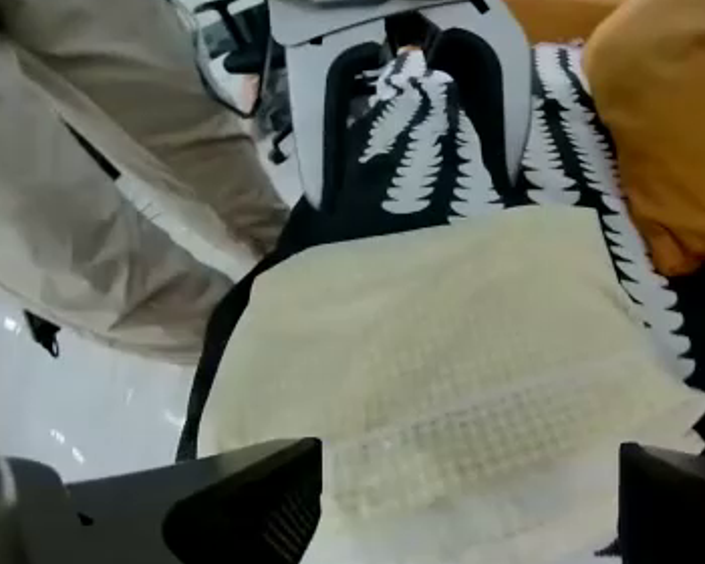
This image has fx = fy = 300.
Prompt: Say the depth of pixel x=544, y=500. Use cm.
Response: 10.4 centimeters

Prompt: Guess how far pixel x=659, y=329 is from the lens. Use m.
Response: 0.131 meters

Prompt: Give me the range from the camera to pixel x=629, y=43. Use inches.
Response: 7.8 inches

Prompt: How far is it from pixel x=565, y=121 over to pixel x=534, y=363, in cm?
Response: 33.4 centimeters

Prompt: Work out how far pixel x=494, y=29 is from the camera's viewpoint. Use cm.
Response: 12.2 centimeters

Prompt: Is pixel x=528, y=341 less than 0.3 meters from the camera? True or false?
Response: true

